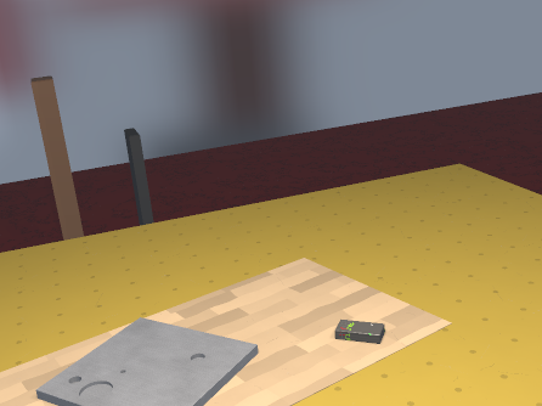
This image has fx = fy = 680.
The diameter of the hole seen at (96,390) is 1.4 in.
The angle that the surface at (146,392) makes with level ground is 0°.
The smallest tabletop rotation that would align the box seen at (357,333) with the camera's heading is 68°.
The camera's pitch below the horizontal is 19°.
